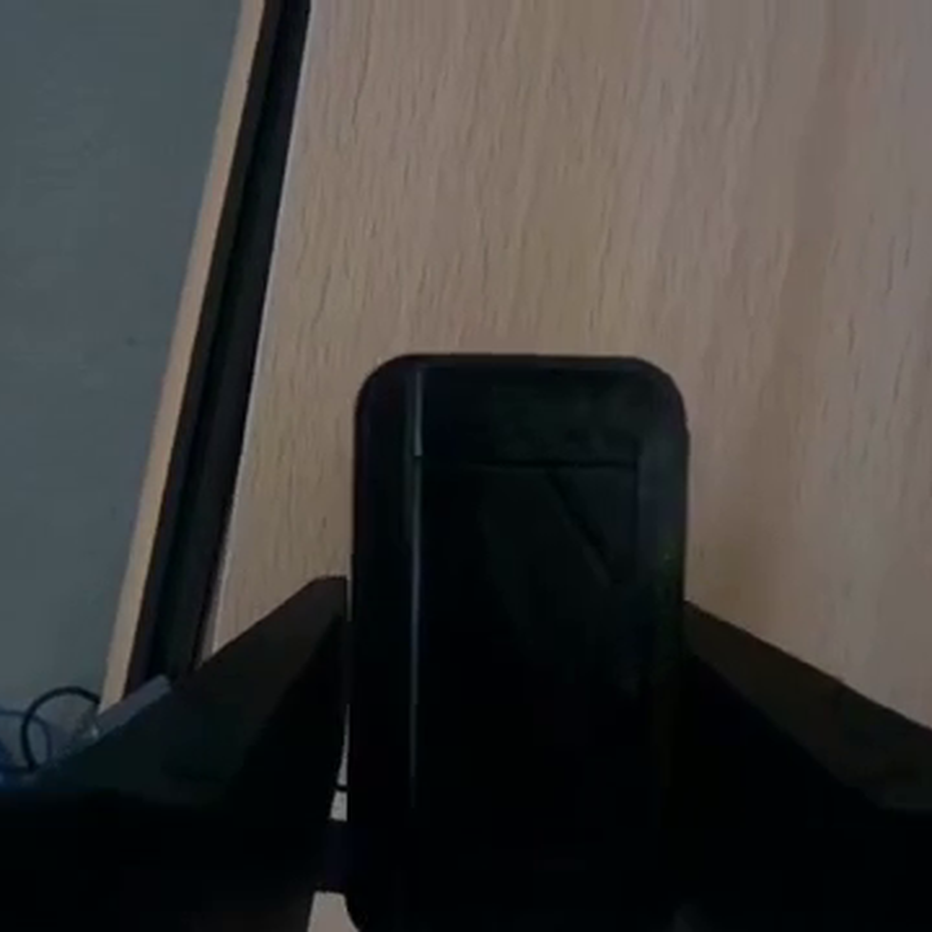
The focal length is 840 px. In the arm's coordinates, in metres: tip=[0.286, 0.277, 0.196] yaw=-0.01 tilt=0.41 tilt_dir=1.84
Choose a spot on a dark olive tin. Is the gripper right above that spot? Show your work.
Dark olive tin: pixel (526, 596)
Where the gripper would land: (492, 619)
Gap right in the image ≈ 0.004 m
Gap up in the image ≈ 0.006 m
Image right, in the arm's axes = (cos(yaw), sin(yaw)) = (cos(-0.01), sin(-0.01)) = (1.000, -0.010)
Image up, in the arm's axes = (-sin(yaw), cos(yaw)) = (0.010, 1.000)
Move = gap right × image right + gap up × image up = 0.004 × (1.000, -0.010) + 0.006 × (0.010, 1.000) = (0.004, 0.006) m
Goal = tip + move = (0.286, 0.277) + (0.004, 0.006) = (0.290, 0.283) m
Distance to move = √(0.004² + 0.006²) = 0.007 m
Lined up (within 0.02 m)? 0.007 < 0.02, so yes
